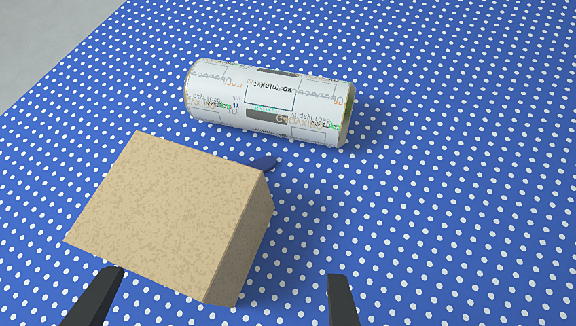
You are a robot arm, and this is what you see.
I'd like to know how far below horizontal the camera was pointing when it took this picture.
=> ~64 degrees
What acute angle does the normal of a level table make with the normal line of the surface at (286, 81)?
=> ~6 degrees
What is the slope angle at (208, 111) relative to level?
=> ~73 degrees
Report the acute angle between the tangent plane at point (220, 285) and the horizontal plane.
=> ~90 degrees
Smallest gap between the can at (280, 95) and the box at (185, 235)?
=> ~45mm
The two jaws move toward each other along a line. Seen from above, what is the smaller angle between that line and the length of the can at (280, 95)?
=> ~14 degrees
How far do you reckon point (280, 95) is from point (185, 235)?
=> ~121mm
